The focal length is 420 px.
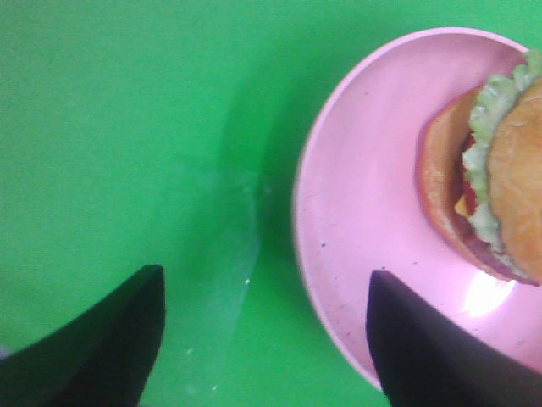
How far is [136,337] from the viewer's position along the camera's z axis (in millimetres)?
94

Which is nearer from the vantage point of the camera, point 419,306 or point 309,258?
point 419,306

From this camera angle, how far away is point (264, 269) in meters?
0.22

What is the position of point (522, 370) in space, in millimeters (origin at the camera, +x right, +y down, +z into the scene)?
(44, 32, 75)

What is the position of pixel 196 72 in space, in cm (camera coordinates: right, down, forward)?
(-3.7, -5.8, 21.4)

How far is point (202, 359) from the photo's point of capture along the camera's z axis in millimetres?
215

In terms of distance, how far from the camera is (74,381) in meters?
0.06

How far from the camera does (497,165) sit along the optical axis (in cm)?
20.4

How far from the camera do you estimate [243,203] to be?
219 mm

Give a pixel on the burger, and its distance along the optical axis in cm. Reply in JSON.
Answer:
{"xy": [500, 178], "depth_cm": 20.2}

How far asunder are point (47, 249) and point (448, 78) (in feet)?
0.74

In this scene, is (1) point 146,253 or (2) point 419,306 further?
(1) point 146,253

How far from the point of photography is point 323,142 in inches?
8.60

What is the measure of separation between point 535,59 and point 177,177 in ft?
0.62

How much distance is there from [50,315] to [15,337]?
17 mm

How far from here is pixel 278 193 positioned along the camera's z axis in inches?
8.79

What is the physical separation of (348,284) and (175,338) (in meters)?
0.09
